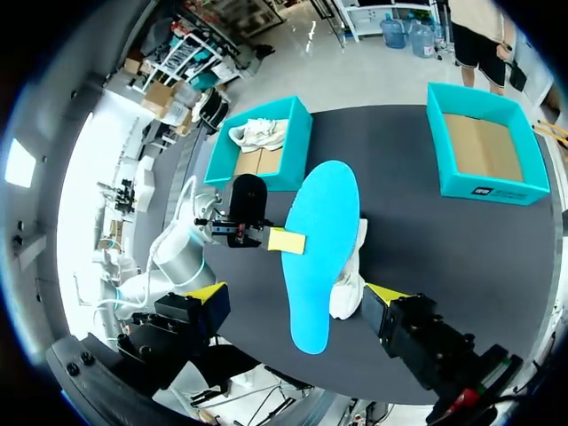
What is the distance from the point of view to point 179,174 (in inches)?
45.18

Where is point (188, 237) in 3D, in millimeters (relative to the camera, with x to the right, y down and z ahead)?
(-222, 39, 338)

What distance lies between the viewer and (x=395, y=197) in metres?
0.457

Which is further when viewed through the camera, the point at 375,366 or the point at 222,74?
the point at 222,74

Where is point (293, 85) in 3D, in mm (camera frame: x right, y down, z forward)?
(-36, -1624, 1861)

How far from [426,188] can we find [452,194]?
79mm

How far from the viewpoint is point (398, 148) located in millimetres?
472

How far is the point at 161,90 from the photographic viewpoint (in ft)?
4.983

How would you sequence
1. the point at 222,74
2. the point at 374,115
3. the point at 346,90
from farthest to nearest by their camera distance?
the point at 222,74, the point at 346,90, the point at 374,115

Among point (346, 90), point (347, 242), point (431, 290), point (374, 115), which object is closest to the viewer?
point (347, 242)

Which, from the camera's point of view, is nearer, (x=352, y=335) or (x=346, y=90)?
(x=352, y=335)

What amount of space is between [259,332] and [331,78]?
2.285 m

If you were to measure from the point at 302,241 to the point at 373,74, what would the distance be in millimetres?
2072

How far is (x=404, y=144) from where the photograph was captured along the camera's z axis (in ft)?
1.517

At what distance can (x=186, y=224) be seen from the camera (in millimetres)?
344

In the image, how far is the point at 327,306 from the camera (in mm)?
197

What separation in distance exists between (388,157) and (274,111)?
0.427 m

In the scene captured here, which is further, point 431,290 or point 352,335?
point 352,335

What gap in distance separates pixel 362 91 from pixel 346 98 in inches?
6.99

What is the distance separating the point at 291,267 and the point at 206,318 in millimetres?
150

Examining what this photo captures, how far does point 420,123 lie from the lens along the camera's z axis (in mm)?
440

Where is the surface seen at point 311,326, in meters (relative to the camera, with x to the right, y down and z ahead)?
(0.021, 0.142, 0.216)

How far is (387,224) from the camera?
0.457 metres
